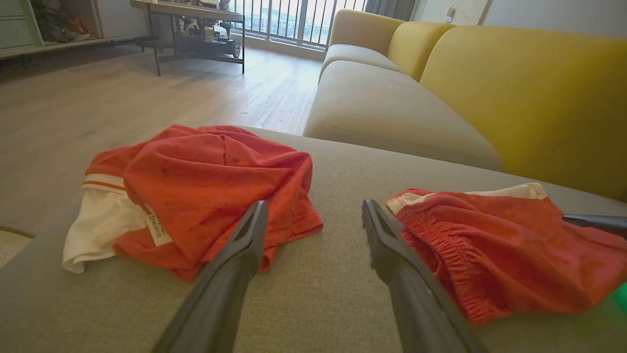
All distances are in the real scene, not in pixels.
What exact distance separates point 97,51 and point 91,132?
1671mm

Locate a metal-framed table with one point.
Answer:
[196,19]

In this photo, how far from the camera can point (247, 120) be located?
139.7cm

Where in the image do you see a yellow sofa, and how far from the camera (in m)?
[514, 98], 0.721 m

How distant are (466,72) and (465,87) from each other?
3.12 inches

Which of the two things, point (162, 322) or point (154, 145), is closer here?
point (162, 322)

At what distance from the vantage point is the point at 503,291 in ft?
0.601

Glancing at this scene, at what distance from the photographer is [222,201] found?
0.663 feet

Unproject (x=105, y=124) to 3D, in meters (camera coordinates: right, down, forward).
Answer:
(-0.983, -0.292, 1.090)

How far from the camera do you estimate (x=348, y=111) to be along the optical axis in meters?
0.681

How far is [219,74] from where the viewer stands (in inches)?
81.13

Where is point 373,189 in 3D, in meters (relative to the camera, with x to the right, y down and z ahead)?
(0.081, 0.004, 0.324)

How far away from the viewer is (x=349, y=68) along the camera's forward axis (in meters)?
1.229

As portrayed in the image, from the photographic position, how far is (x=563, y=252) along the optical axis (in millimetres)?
247

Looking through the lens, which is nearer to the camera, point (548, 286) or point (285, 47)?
point (548, 286)

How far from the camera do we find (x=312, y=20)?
3454mm

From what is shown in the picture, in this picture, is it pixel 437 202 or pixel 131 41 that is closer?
pixel 437 202

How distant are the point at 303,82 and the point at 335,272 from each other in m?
2.378

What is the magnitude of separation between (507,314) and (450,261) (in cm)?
6.0
